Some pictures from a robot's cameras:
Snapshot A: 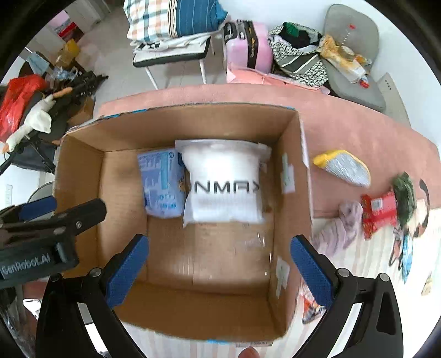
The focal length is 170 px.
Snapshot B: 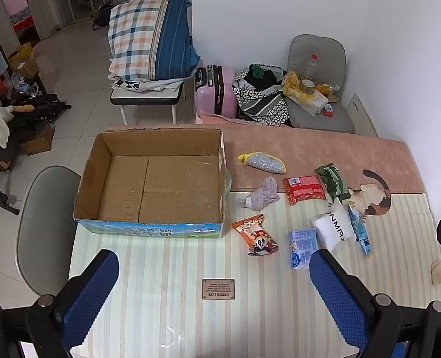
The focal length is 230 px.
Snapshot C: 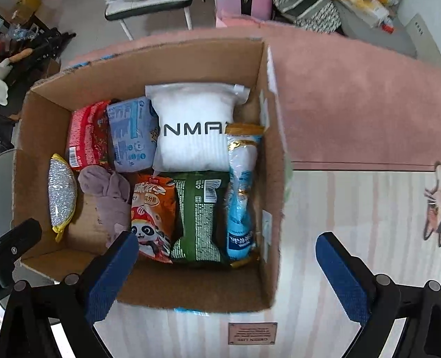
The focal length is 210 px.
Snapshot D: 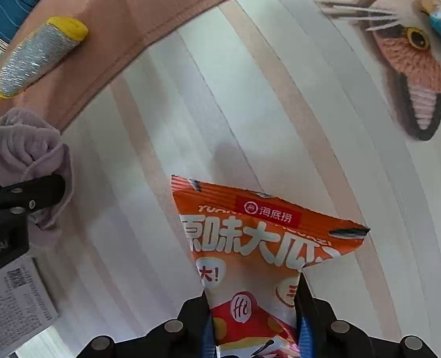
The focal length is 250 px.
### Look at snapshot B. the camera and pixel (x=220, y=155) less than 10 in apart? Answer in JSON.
{"estimate": false}

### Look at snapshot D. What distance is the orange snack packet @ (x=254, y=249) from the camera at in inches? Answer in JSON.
{"estimate_in": 4}

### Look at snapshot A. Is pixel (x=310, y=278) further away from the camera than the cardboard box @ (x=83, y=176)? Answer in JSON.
{"estimate": false}

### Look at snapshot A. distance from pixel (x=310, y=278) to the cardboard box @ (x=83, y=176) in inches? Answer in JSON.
{"estimate_in": 13}

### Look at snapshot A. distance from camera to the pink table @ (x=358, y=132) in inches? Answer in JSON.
{"estimate_in": 10}

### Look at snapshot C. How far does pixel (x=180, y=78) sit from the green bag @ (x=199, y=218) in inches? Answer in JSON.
{"estimate_in": 7}

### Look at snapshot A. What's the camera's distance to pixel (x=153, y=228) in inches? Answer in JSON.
{"estimate_in": 10}

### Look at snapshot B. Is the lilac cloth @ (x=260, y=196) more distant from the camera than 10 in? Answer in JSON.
{"estimate": true}

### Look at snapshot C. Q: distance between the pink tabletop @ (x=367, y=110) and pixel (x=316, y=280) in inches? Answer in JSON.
{"estimate_in": 11}

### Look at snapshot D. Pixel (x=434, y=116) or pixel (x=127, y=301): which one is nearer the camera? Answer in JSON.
{"estimate": "pixel (x=434, y=116)"}

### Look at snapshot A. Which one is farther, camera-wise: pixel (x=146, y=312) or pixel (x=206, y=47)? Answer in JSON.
{"estimate": "pixel (x=206, y=47)"}

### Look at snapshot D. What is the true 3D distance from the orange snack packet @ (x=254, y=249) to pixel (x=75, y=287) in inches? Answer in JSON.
{"estimate_in": 7}

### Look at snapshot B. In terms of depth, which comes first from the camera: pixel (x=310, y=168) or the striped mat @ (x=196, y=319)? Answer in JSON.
{"estimate": "striped mat @ (x=196, y=319)"}

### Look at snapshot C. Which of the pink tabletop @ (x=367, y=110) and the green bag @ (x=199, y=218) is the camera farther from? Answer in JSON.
{"estimate": "pink tabletop"}

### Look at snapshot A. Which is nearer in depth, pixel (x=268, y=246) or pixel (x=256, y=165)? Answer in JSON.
{"estimate": "pixel (x=256, y=165)"}

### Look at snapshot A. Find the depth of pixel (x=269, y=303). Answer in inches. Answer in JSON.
{"estimate_in": 8}

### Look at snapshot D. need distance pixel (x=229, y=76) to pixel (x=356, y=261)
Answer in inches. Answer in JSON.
{"estimate_in": 4}

